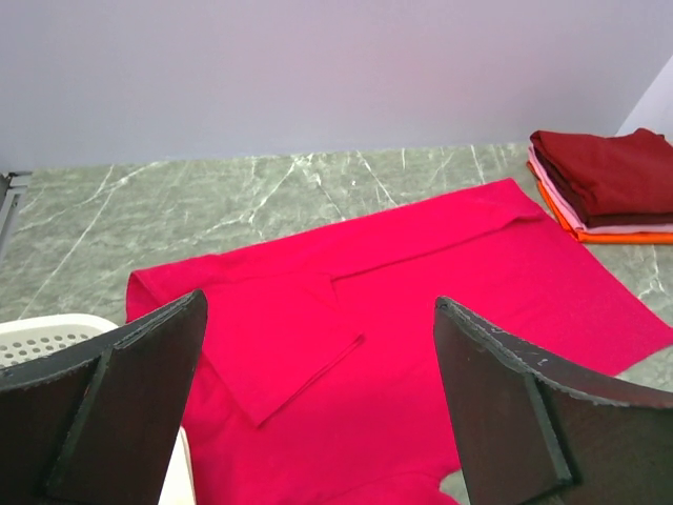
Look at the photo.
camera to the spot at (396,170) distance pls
The camera is 0.740m from the spot at (396,170).
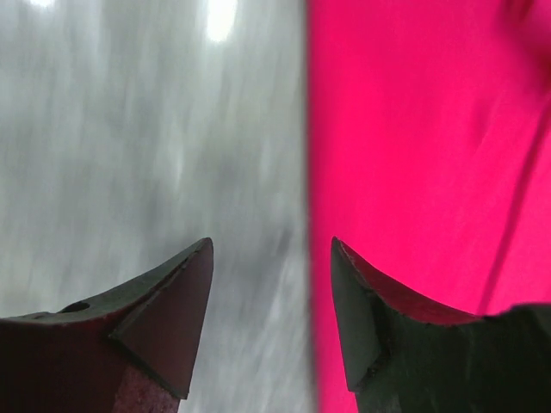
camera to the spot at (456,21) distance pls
The camera is 0.163m from the spot at (456,21).
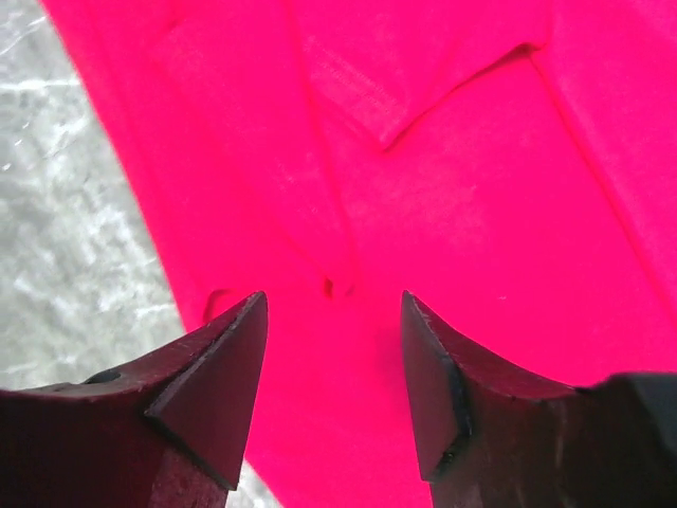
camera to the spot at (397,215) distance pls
The camera is 0.235m from the spot at (397,215).
